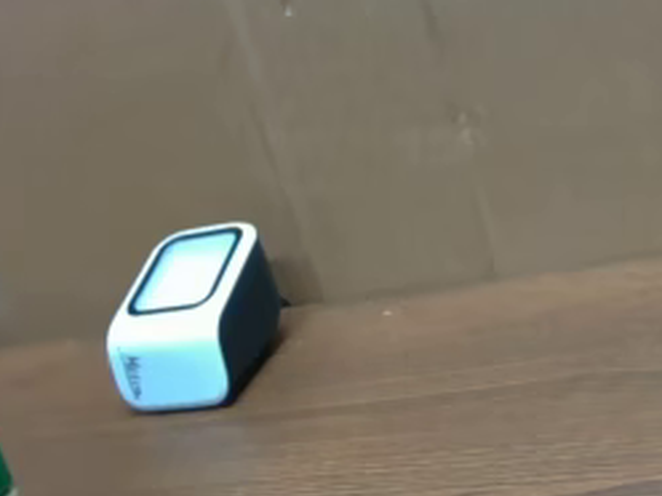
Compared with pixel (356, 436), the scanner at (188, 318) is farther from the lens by 8 cm.
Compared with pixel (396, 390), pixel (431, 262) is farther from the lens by 13 cm.
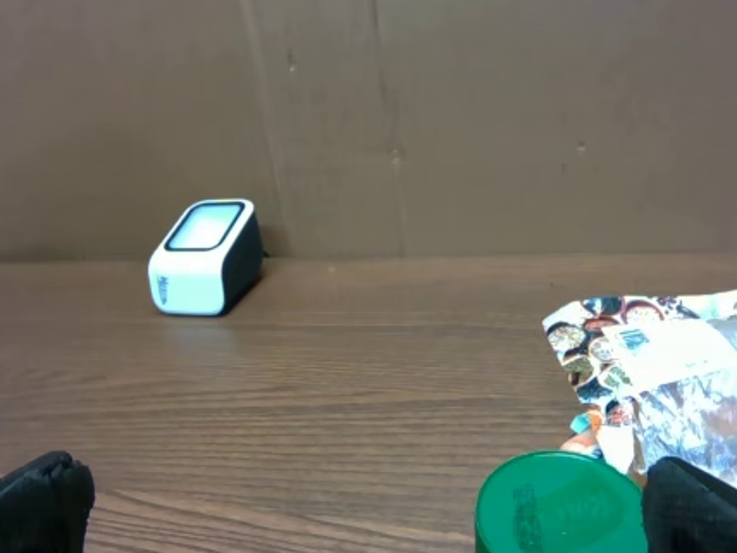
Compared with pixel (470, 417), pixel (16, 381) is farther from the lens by 13 cm.
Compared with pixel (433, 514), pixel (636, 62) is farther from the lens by 20 cm.
